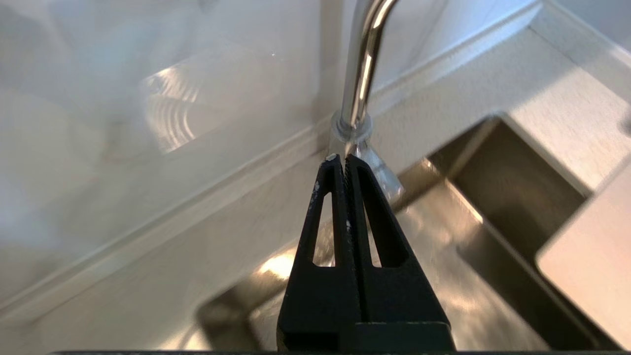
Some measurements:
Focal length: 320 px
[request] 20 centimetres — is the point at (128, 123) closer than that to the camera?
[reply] nope
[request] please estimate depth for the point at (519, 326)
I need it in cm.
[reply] Maybe 57.6 centimetres.
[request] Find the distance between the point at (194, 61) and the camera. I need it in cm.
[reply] Around 27.4 centimetres.
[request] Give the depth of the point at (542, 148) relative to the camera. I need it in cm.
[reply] 48.0 centimetres or so.
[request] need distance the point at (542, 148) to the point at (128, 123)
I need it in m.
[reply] Close to 0.544 metres.
